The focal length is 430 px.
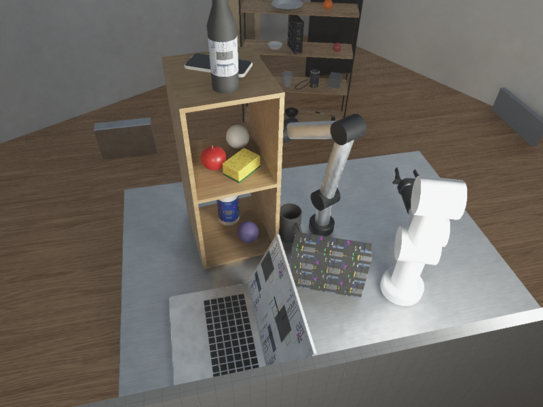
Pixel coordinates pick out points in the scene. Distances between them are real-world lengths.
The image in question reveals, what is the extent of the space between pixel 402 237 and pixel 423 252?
62 mm

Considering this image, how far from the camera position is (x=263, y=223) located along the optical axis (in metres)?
1.394

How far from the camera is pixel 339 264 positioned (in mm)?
1126

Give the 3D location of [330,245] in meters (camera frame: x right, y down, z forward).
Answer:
(0.155, 0.109, 1.127)

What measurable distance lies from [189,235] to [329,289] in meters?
0.472

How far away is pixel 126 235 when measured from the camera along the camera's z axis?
1.362 m

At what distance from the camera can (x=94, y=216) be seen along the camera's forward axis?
259.7 cm

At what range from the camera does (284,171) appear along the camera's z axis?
1.601m

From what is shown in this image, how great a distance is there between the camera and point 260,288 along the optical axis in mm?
1143

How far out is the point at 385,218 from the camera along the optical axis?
1.436 metres

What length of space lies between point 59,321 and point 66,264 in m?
0.350

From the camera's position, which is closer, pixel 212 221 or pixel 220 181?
pixel 220 181

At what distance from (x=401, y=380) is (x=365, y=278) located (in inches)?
16.25

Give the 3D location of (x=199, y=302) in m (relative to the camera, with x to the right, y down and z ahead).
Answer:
(-0.197, 0.271, 1.175)

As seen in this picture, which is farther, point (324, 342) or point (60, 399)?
point (60, 399)

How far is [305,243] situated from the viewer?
1.129m

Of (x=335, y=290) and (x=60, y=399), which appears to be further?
(x=60, y=399)
